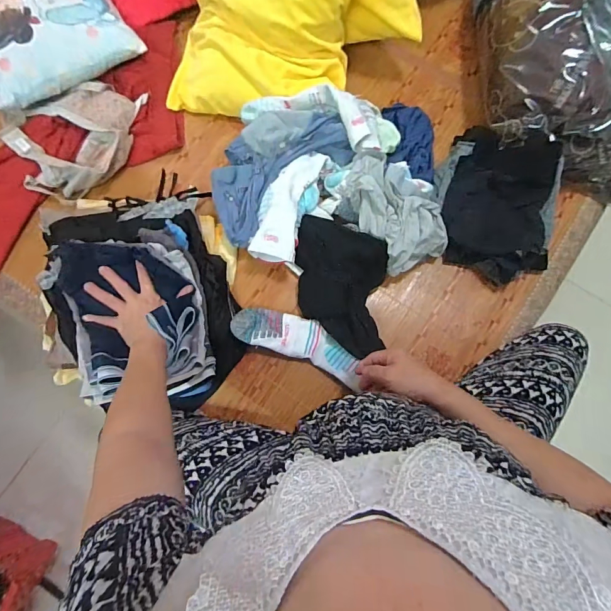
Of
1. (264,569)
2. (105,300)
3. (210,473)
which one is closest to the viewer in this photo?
(264,569)

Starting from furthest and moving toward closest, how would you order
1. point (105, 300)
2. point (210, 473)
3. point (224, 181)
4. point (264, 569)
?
1. point (224, 181)
2. point (105, 300)
3. point (210, 473)
4. point (264, 569)

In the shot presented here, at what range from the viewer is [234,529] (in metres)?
0.279

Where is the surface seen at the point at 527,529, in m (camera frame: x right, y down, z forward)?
(0.135, 0.137, 0.230)

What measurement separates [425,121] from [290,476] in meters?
0.716

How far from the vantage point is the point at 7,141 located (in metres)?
0.733

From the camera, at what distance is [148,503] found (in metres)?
0.316

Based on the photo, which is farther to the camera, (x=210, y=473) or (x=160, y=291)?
(x=160, y=291)

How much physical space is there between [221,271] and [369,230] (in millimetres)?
274

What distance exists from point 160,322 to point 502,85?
0.703 metres

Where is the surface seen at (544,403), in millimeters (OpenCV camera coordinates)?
(370, 151, 583)

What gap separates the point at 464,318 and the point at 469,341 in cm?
4.4

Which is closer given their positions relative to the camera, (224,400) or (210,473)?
(210,473)

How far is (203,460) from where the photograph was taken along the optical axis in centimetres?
56.1

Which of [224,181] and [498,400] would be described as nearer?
[498,400]

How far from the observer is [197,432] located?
0.589 m

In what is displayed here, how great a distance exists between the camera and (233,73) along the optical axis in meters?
0.720

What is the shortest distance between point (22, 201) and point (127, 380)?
0.482 m

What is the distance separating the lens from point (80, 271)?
612 mm

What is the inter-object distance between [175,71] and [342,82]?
1.139 feet

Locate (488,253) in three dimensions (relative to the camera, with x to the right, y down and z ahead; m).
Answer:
(0.333, -0.094, 0.684)

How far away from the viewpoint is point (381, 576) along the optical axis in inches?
8.45

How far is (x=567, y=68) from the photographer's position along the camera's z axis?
0.605 m
